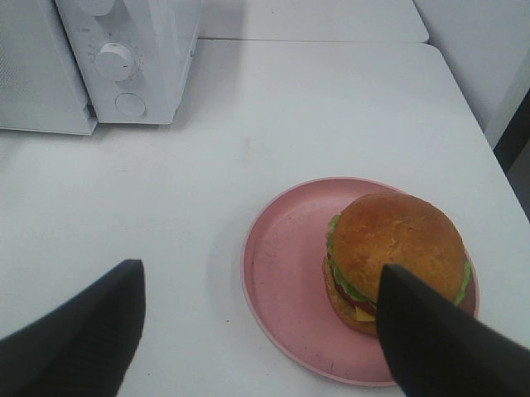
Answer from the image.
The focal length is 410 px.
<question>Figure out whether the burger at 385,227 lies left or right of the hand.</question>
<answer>right</answer>
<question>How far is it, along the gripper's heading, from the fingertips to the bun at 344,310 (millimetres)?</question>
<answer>177</answer>
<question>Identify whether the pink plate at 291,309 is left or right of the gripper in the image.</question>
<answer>right</answer>
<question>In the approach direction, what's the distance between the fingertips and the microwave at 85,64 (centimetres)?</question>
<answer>37.9</answer>
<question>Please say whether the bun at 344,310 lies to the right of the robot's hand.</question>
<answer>Yes</answer>
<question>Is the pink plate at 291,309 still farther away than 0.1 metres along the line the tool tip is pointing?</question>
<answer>Yes</answer>
